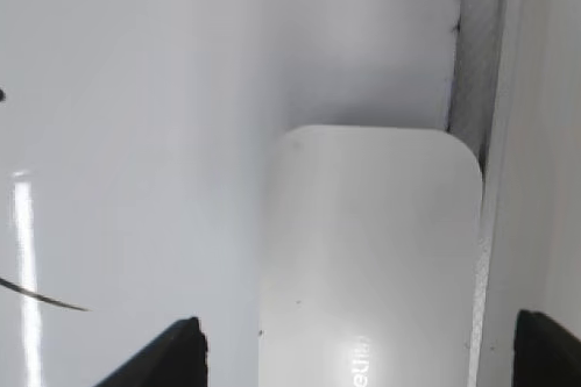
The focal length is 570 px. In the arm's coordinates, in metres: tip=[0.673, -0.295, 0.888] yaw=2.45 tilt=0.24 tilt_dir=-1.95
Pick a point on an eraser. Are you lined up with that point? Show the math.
Eraser: at (366, 209)
Where the gripper would land: (367, 280)
Offset right in the image ≈ -0.001 m
Offset up in the image ≈ 0.023 m
Image right, in the arm's axes = (cos(yaw), sin(yaw)) = (cos(2.45), sin(2.45)) = (-0.770, 0.638)
Image up, in the arm's axes = (-sin(yaw), cos(yaw)) = (-0.638, -0.770)
Move = offset right × image right + offset up × image up = -0.001 × (-0.770, 0.638) + 0.023 × (-0.638, -0.770) = (-0.014, -0.018) m
Target = tip + move = (0.673, -0.295) + (-0.014, -0.018) = (0.659, -0.313) m
Length of the move = √((-0.014)² + (-0.018)²) = 0.023 m
Lined up (within 0.02 m)? 0.023 ≥ 0.02, so no
